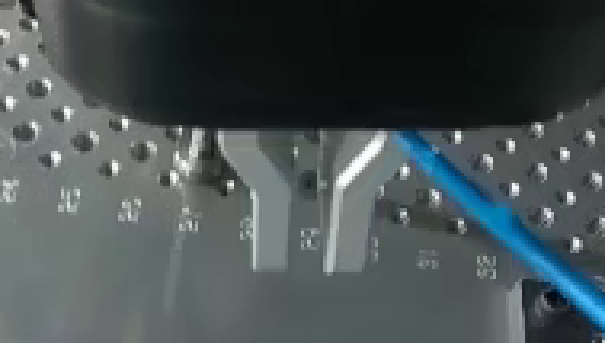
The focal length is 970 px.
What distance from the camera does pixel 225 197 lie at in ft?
1.06

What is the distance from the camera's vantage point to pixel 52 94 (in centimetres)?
33.7

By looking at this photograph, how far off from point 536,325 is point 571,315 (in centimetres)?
1.3

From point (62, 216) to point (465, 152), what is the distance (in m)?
0.15

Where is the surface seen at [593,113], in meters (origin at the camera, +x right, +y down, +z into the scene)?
(0.111, -0.022, 0.382)

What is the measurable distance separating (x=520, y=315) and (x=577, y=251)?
4.1 cm

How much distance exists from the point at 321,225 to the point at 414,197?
37 mm

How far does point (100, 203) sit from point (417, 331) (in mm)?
109

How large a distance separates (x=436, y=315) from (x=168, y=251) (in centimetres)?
8.8

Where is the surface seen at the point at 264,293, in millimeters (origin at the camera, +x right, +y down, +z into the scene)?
(-12, 38, 304)

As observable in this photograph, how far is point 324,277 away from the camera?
312 millimetres

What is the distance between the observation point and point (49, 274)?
0.29m

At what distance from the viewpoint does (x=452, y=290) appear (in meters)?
0.32

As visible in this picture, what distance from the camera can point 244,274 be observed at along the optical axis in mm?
307

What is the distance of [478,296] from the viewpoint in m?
0.32

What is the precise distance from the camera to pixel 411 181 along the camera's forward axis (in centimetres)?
34.4

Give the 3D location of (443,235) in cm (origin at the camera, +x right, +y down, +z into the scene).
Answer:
(4.7, 2.2, 33.2)

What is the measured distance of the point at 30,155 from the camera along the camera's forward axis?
0.32m
